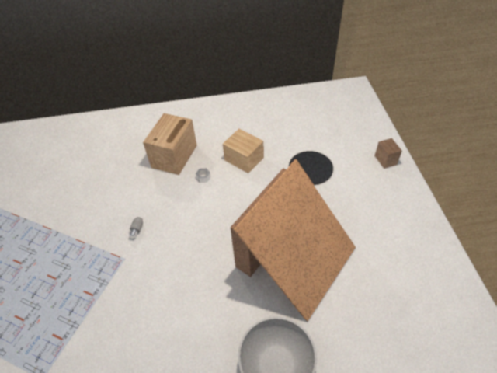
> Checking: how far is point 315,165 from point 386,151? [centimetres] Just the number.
13.6
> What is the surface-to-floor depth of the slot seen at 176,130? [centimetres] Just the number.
2.1
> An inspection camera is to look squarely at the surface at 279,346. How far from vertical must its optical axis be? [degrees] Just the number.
1
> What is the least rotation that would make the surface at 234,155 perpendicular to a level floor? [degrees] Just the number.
0
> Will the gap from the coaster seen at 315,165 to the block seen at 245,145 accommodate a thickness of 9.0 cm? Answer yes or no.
No
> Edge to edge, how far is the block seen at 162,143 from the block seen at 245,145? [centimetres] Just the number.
7.2
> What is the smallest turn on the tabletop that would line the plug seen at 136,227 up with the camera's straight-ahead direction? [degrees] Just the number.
13
